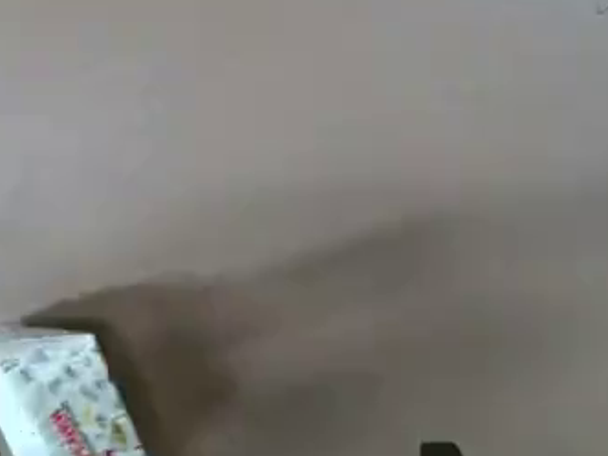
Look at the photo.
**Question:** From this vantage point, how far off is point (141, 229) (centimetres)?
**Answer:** 34.2

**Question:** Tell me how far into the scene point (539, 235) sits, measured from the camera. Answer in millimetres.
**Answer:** 306

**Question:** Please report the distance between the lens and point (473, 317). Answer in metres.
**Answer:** 0.319

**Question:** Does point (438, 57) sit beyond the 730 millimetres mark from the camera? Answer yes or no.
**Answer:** no

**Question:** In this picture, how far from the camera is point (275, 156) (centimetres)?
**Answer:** 32.1

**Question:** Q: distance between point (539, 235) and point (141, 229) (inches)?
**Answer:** 7.2

